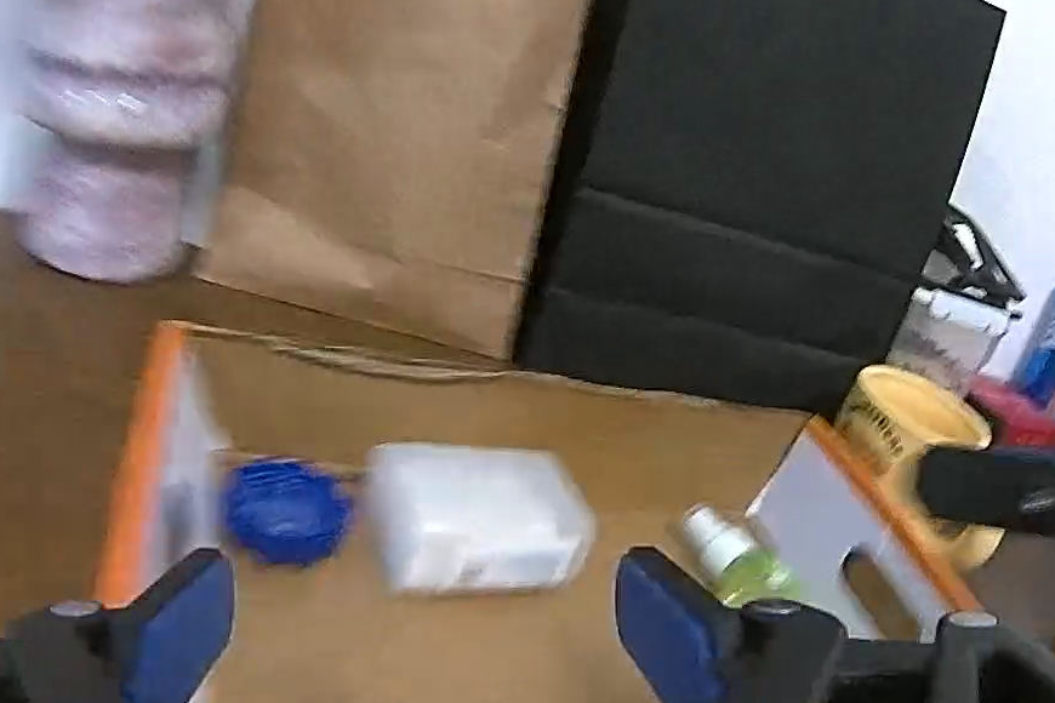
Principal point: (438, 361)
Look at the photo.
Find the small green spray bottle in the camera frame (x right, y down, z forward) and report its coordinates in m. (0.145, 0.104, 0.400)
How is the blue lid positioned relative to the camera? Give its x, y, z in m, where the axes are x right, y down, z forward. (-0.058, 0.069, 0.365)
